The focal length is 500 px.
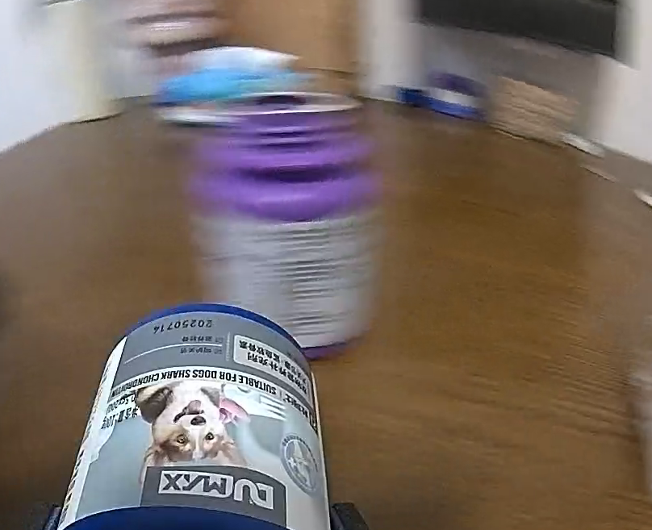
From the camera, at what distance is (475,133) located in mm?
567

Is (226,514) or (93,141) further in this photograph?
(93,141)

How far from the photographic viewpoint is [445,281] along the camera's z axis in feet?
0.890

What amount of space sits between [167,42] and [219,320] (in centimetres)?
64.3

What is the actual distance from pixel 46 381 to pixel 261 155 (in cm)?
13.7

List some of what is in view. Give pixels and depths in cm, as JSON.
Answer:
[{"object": "blue supplement jar", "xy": [198, 468], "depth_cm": 8.4}]

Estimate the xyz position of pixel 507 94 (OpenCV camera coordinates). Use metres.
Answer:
(0.232, -0.215, 0.562)

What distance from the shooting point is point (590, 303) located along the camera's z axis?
265 mm

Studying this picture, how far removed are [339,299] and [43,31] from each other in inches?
37.37

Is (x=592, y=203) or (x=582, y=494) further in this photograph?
(x=592, y=203)

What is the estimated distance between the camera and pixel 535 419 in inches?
7.34

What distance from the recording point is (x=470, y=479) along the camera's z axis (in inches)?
6.31

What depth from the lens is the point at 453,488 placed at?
157 mm

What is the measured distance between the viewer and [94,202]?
14.54 inches

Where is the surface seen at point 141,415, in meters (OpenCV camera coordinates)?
(-0.038, 0.031, 0.095)

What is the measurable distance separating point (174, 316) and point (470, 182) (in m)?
0.341

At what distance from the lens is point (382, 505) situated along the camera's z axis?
150 millimetres
